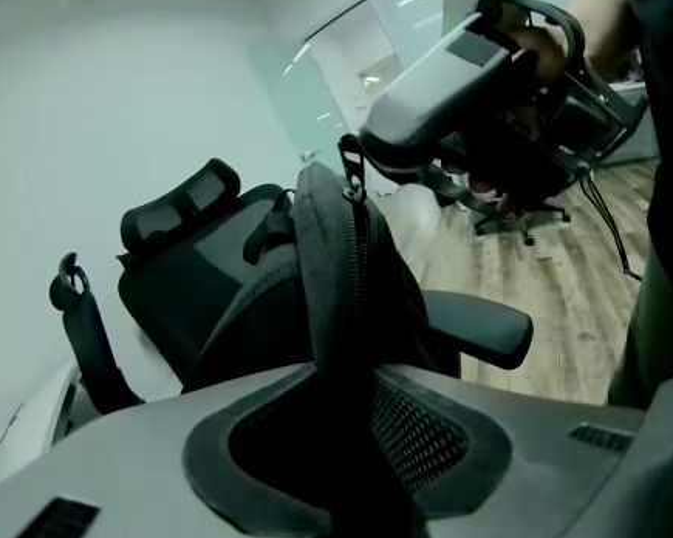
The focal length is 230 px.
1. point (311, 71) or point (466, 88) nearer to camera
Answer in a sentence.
The nearer one is point (466, 88).
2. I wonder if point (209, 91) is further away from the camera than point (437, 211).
No
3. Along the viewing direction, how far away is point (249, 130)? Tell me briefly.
Maybe 1.83 m.
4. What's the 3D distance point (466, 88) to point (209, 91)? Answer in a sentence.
They're about 2.32 m apart.
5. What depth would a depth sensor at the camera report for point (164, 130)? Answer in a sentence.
Its depth is about 1.30 m.
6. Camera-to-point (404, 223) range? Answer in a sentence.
It's about 2.46 m away.
